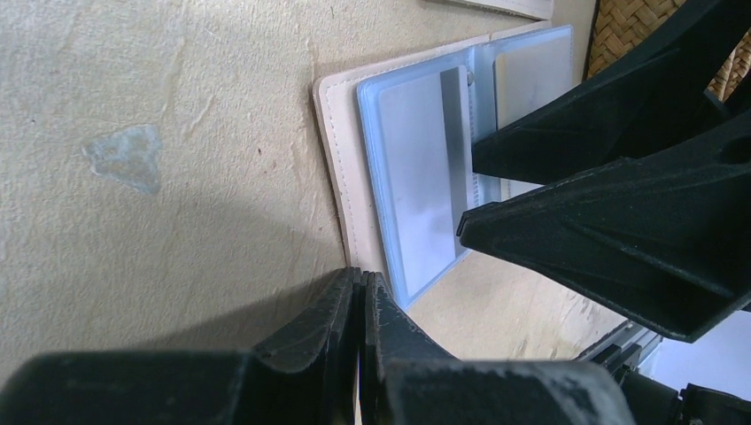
> How far do I need to slide sideways to line up with the striped card at [416, 169]? Answer in a sentence.
It comes to 22 millimeters to the right.
> Moving forward 14 millimeters along where it's aimed, does the hand stay short of the striped card at [416, 169]?
yes
